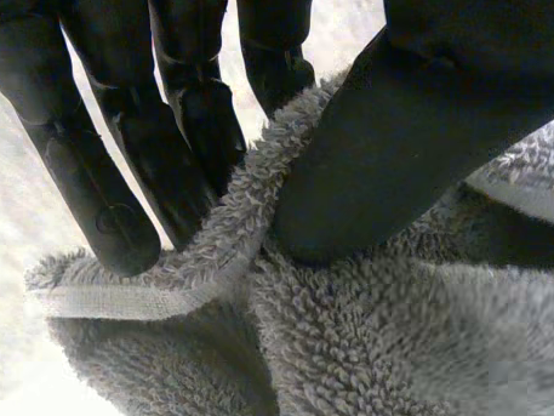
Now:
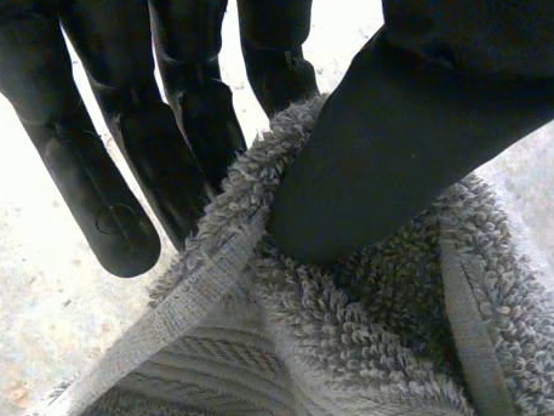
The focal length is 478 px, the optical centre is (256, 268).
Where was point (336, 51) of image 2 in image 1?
out of view
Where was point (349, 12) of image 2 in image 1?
out of view
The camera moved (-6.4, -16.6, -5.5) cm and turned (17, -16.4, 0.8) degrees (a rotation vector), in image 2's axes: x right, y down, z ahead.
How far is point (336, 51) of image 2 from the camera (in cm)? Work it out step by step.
Same point in image 1: out of view, so can't triangulate
Depth ≈ 91.9 cm
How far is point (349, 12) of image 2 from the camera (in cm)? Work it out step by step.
Same point in image 1: out of view, so can't triangulate
Depth ≈ 92.0 cm
